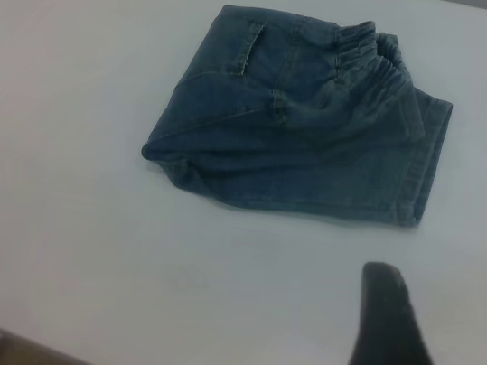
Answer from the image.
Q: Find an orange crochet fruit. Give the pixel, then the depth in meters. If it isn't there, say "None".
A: None
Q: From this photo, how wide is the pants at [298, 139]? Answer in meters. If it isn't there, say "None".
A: I'd say 0.287 metres.
